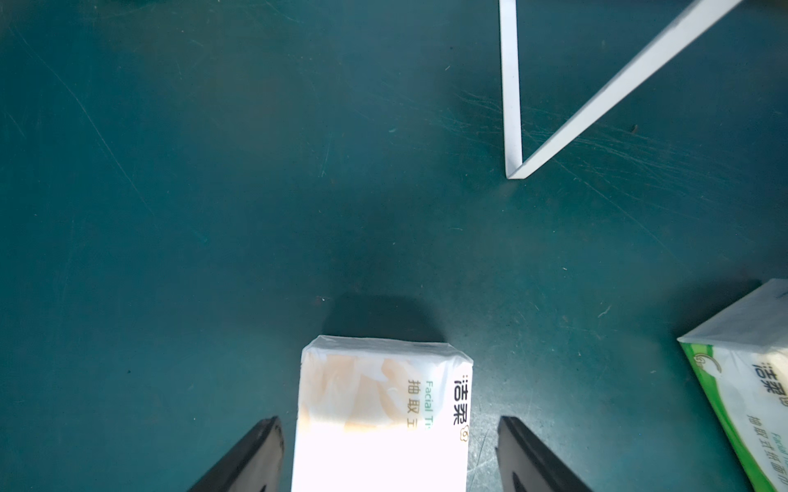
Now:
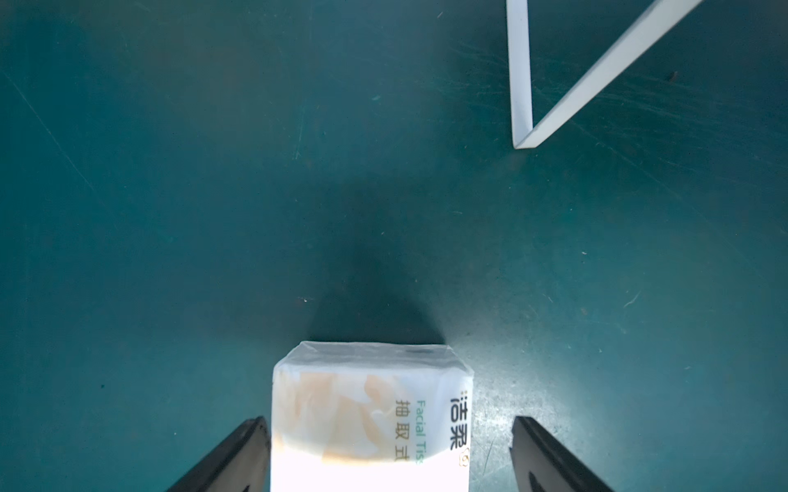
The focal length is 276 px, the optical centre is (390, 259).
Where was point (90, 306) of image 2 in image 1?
[127, 296]
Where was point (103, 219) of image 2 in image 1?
[147, 219]
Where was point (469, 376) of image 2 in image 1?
[470, 364]
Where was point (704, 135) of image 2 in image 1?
[659, 176]
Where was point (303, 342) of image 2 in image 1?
[320, 336]
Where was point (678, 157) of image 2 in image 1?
[639, 193]
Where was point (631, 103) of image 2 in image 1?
[601, 148]
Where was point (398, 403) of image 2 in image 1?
[410, 382]
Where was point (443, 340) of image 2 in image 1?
[444, 339]
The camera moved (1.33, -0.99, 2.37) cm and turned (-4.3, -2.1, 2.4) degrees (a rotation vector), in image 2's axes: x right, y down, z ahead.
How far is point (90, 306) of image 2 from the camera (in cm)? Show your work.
Same point in image 1: (127, 296)
Lens distortion: small
Corrected for the turn = (127, 296) rotated by (4.3, 2.1, -2.4) degrees = (149, 285)
Shift in x = 149 − 90 = 59 px
Pixels from centre = 149 − 390 = -241 px
Depth = (focal length × move right − pixels from centre × move ahead) / shift = (276 × 1.33 − (-241) × 2.37) / 59 = (367.08 − (-571.17)) / 59 = 938.25 / 59 = 15.9 cm
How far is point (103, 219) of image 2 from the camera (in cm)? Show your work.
Same point in image 1: (147, 219)
Lens distortion: small
Corrected for the turn = (147, 219) rotated by (4.3, 2.1, -2.4) degrees = (160, 209)
Shift in x = 160 − 103 = 57 px
Pixels from centre = 160 − 390 = -230 px
Depth = (focal length × move right − pixels from centre × move ahead) / shift = (276 × 1.33 − (-230) × 2.37) / 57 = (367.08 − (-545.1)) / 57 = 912.18 / 57 = 16.0 cm
